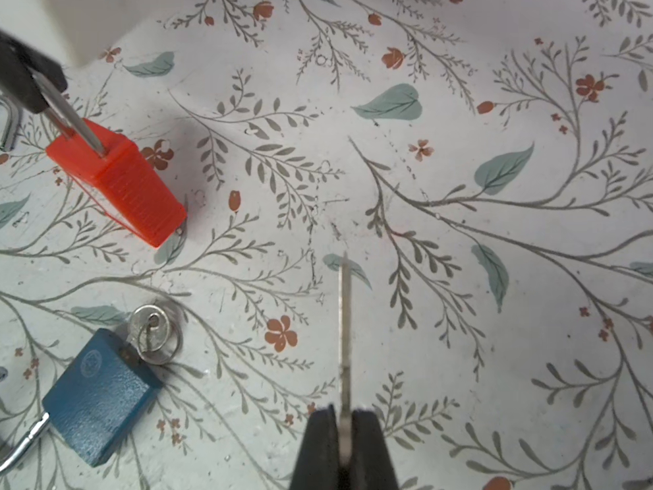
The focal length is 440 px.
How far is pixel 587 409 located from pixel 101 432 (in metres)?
0.193

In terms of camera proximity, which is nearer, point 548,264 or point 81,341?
point 548,264

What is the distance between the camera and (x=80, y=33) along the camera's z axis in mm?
60

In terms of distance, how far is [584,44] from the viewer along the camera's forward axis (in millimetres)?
207

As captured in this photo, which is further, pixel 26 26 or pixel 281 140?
pixel 281 140

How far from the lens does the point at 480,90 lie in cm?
21.0

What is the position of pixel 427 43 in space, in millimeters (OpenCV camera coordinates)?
(53, -98, 217)

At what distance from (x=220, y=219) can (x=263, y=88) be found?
0.223 ft

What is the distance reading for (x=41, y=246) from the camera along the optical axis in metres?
0.224

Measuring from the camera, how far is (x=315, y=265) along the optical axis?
0.672ft

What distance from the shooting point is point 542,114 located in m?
0.204

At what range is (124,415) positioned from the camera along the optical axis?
191mm

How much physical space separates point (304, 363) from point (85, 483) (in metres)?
0.101

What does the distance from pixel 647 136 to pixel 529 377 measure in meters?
0.118

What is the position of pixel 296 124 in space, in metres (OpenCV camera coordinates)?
(-0.015, -0.058, 0.219)

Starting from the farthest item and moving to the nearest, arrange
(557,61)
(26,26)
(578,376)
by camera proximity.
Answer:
(557,61)
(578,376)
(26,26)

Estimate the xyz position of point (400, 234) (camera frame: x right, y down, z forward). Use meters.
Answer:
(0.034, -0.006, 0.202)

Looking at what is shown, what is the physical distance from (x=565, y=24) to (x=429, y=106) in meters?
0.082

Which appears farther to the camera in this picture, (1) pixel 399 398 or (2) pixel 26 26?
(1) pixel 399 398

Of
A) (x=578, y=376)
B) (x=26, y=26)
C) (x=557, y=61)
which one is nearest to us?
(x=26, y=26)

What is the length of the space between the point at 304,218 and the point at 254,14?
11.4 cm

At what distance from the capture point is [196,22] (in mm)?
237

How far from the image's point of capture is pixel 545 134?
20.2 centimetres
